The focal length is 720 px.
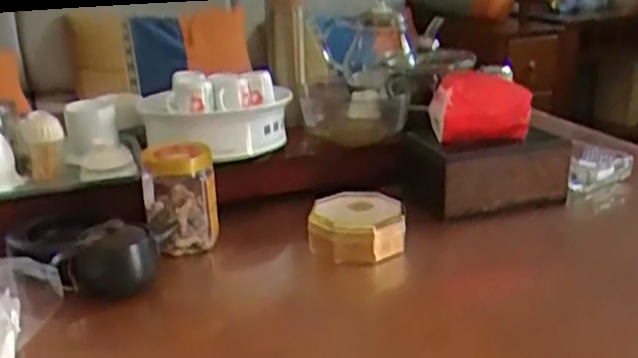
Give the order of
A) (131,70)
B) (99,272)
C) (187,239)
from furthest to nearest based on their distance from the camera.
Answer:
1. (131,70)
2. (187,239)
3. (99,272)

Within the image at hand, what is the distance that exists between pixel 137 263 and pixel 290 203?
0.337 metres

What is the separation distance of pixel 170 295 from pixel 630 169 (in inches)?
28.38

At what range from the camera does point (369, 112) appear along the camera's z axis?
128.2cm

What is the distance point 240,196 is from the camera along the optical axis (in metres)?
1.019

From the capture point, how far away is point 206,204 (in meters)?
0.952

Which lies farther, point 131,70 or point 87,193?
point 131,70

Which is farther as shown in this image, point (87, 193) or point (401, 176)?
point (401, 176)

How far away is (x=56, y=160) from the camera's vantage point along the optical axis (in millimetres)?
1030

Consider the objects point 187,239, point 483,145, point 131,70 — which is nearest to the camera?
point 187,239

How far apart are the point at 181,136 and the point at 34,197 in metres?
0.211

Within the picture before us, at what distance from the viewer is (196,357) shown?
0.965 m

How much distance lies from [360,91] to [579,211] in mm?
457

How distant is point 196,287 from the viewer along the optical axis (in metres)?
0.926

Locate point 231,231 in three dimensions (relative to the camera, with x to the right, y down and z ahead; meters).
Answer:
(-0.120, 0.072, 0.989)

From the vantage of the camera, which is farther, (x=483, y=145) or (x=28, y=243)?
(x=483, y=145)

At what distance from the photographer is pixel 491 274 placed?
0.915 m

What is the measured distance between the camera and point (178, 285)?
0.901 m

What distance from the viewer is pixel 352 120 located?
1231mm

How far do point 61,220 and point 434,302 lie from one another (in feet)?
1.556

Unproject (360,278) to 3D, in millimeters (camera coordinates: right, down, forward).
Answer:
(51, 124, 898)

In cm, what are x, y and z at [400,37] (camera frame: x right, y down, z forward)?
(15.9, -27.5, 141.2)

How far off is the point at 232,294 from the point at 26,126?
14.04 inches
